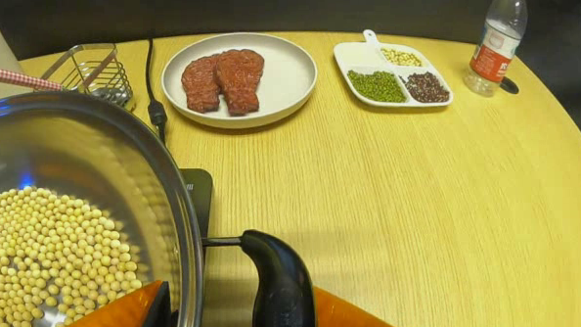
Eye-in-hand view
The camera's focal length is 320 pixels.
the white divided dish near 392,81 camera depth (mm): 421
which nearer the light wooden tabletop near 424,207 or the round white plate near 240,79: light wooden tabletop
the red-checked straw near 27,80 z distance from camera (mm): 217
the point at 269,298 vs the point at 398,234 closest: point at 269,298
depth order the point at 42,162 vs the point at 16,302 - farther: point at 42,162
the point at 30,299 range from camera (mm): 125
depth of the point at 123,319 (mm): 90
